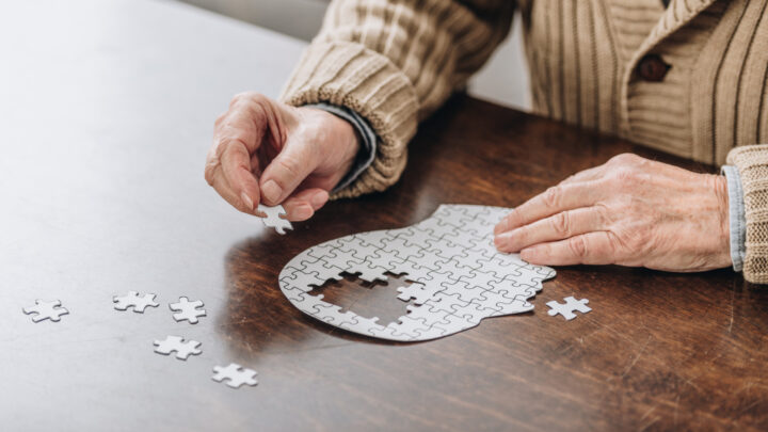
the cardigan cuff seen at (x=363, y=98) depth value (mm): 830
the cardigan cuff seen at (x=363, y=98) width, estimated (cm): 11.0
